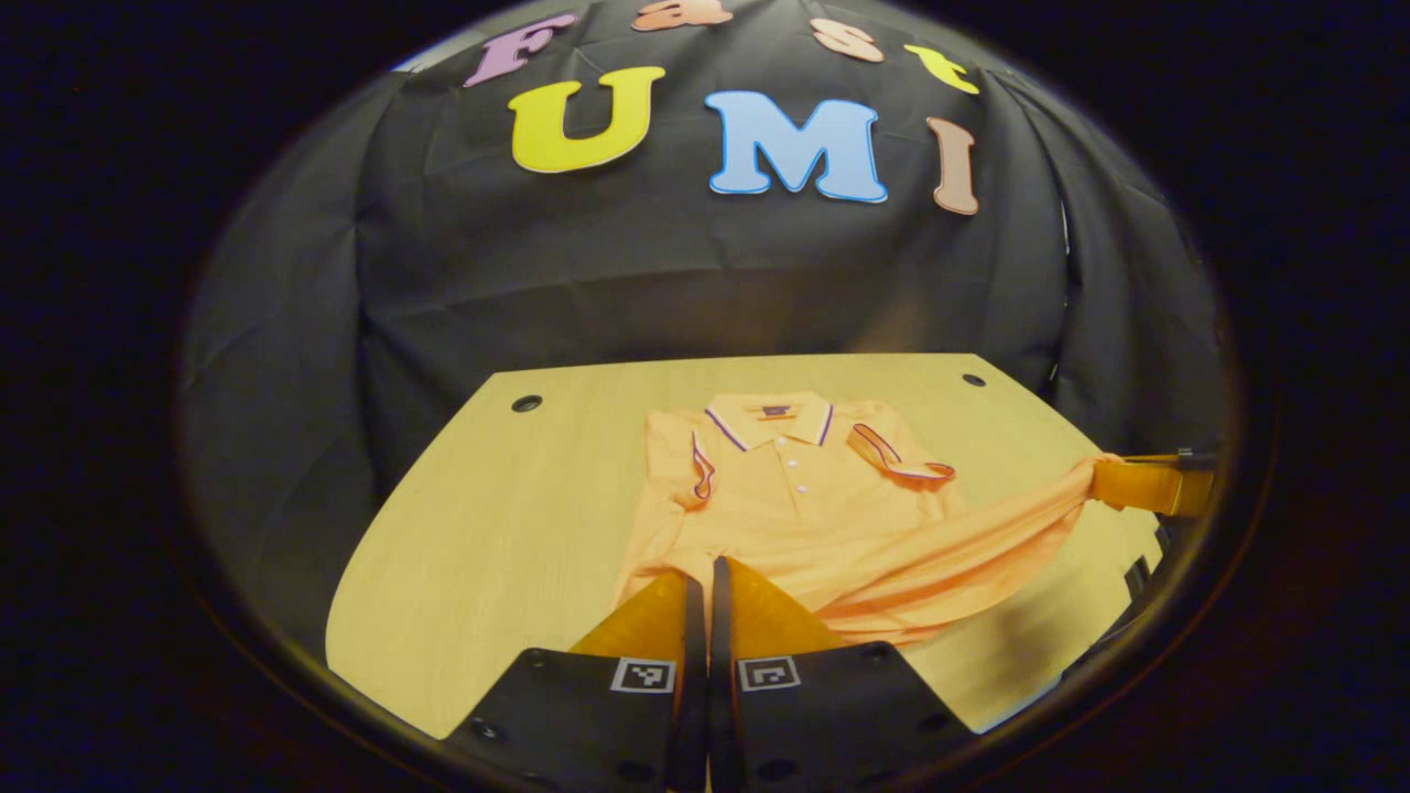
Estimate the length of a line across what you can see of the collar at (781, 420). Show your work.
Physical size ≈ 15.7 cm
Endpoints: (717, 423), (831, 418)
Size in pixels = √((831 - 717)² + (423 - 418)²) = 114 px
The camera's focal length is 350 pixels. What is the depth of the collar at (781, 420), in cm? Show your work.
Depth = focal length × physical size / size in pixels = 350 × 15.7 / 114 = 48.2 cm
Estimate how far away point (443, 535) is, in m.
0.287
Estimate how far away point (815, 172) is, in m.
0.527
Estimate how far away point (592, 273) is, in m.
0.624
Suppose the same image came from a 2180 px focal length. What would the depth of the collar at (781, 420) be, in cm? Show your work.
Depth = focal length × physical size / size in pixels = 2180 × 15.7 / 114 = 300.2 cm
